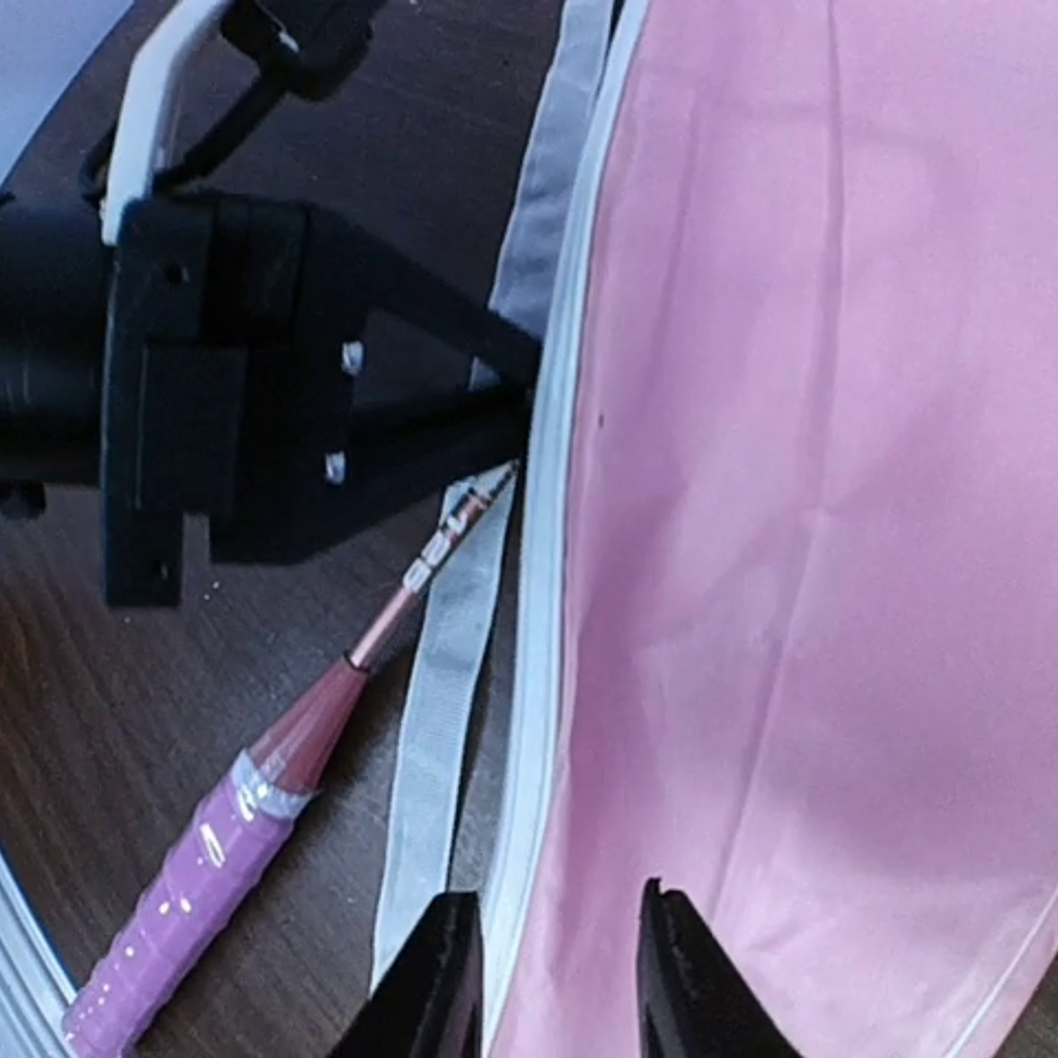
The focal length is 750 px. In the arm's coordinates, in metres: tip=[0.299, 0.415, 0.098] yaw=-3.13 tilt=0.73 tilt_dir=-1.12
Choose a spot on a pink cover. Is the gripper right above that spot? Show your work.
Pink cover: pixel (911, 413)
Going straight down, the gripper lands at: (679, 828)
Gap right in the image ≈ 0.062 m
Gap up in the image ≈ 0.092 m
Image right, in the arm's axes = (cos(yaw), sin(yaw)) = (cos(-3.13), sin(-3.13)) = (-1.000, -0.012)
Image up, in the arm's axes = (-sin(yaw), cos(yaw)) = (0.012, -1.000)
Move = gap right * image right + gap up * image up = 0.062 * (-1.000, -0.012) + 0.092 * (0.012, -1.000) = (-0.061, -0.093) m
Goal = tip + move = (0.299, 0.415) + (-0.061, -0.093) = (0.238, 0.322) m
Distance to move = sqrt((-0.061)^2 + (-0.093)^2) = 0.111 m
Lined up (within 0.02 m)? 0.111 >= 0.02, so no
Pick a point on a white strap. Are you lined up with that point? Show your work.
White strap: pixel (463, 589)
Going straight down, the gripper lands at: (679, 828)
Gap right in the image ≈ -0.055 m
Gap up in the image ≈ 0.061 m
Image right, in the arm's axes = (cos(yaw), sin(yaw)) = (cos(-3.13), sin(-3.13)) = (-1.000, -0.012)
Image up, in the arm's axes = (-sin(yaw), cos(yaw)) = (0.012, -1.000)
Move = gap right * image right + gap up * image up = -0.055 * (-1.000, -0.012) + 0.061 * (0.012, -1.000) = (0.056, -0.060) m
Goal = tip + move = (0.299, 0.415) + (0.056, -0.060) = (0.355, 0.355) m
Distance to move = sqrt(0.056^2 + (-0.060)^2) = 0.082 m
Lined up (within 0.02 m)? 0.082 >= 0.02, so no
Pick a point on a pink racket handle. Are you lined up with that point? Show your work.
Pink racket handle: pixel (243, 821)
Going straight down, the gripper lands at: (679, 828)
Gap right in the image ≈ -0.114 m
Gap up in the image ≈ -0.005 m
Image right, in the arm's axes = (cos(yaw), sin(yaw)) = (cos(-3.13), sin(-3.13)) = (-1.000, -0.012)
Image up, in the arm's axes = (-sin(yaw), cos(yaw)) = (0.012, -1.000)
Move = gap right * image right + gap up * image up = -0.114 * (-1.000, -0.012) + (-0.005) * (0.012, -1.000) = (0.114, 0.006) m
Goal = tip + move = (0.299, 0.415) + (0.114, 0.006) = (0.413, 0.421) m
Distance to move = sqrt(0.114^2 + 0.006^2) = 0.114 m
Lined up (within 0.02 m)? 0.114 >= 0.02, so no
